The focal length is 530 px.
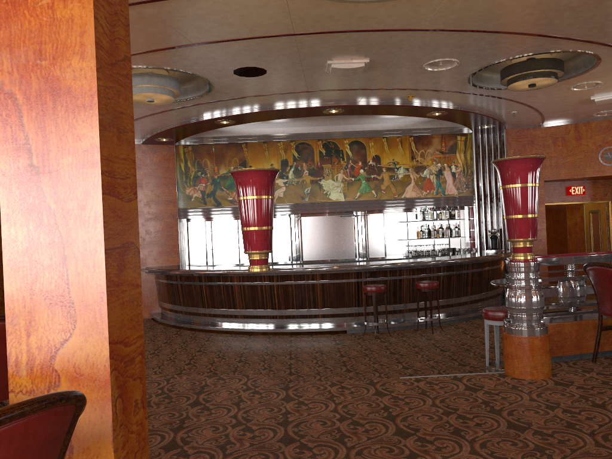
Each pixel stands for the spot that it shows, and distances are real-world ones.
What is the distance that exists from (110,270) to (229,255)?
9710mm

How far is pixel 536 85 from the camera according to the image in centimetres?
723

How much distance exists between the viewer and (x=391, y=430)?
9.82 ft

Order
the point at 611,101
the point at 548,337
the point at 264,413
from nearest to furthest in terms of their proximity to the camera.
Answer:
the point at 264,413
the point at 548,337
the point at 611,101

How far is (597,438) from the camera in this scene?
2.75m

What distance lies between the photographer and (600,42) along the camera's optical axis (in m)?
6.14

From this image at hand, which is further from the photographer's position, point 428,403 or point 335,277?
point 335,277

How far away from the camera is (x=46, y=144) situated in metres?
1.65

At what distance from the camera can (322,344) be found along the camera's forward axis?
7392 millimetres

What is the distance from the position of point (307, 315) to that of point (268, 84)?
139 inches

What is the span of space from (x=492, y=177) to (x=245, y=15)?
24.9 ft

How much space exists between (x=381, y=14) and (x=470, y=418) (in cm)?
375

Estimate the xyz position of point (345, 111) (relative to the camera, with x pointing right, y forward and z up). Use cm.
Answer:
(65, 872, 206)

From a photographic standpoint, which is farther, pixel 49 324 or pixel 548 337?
pixel 548 337

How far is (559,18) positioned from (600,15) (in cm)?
40

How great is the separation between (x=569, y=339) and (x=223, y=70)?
4.83 meters

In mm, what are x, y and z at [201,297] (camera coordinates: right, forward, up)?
(-1788, 9032, -1041)

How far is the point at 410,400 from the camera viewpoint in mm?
3497

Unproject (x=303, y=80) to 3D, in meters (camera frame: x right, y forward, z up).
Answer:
(-0.03, 7.10, 2.09)

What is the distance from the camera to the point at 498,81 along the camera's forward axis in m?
7.92

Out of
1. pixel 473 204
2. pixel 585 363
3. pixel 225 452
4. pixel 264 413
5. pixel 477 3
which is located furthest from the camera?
pixel 473 204

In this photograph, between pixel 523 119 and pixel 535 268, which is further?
pixel 523 119

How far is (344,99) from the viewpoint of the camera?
323 inches
